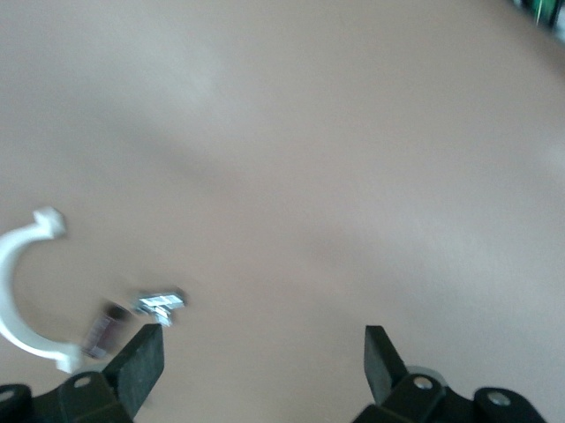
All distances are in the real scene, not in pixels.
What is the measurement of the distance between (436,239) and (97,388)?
39.0 centimetres

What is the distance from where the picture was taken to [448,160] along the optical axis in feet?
1.299

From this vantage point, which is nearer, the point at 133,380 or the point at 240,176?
the point at 133,380

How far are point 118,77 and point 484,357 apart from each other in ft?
1.837

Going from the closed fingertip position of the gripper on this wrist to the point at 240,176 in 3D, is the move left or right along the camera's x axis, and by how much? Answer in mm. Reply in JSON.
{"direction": "left", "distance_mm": 42}

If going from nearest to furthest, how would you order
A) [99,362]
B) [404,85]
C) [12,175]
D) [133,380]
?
[133,380]
[404,85]
[12,175]
[99,362]

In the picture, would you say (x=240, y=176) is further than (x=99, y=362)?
No

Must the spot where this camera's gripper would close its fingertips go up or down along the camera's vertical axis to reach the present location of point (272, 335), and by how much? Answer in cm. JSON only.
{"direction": "down", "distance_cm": 9.0}

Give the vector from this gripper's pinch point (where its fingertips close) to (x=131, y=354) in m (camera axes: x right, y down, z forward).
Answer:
(-0.044, -0.013, -0.043)

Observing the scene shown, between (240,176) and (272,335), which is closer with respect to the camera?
(240,176)

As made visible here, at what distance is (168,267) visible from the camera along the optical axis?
1.388 feet

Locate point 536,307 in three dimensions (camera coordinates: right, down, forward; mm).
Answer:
(309, 113, 417)

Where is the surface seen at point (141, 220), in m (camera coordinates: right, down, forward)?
(-0.175, 0.007, 0.416)

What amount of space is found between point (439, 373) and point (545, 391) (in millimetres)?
137

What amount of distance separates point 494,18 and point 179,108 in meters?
0.366

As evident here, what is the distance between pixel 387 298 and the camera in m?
0.421

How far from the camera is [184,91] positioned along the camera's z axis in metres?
0.393

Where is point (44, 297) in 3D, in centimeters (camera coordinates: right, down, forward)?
(-30.8, 10.5, 43.4)

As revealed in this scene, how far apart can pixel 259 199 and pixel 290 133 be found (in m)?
0.085

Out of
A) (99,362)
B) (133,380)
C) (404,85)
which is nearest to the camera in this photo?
(133,380)

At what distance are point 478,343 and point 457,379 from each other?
5.4 centimetres

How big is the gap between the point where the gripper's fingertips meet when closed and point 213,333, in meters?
0.295

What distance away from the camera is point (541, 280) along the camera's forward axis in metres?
0.413

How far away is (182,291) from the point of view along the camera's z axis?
426 mm

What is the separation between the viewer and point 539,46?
0.376m

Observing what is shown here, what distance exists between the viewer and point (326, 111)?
1.285 feet

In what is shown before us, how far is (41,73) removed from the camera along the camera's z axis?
39.4cm
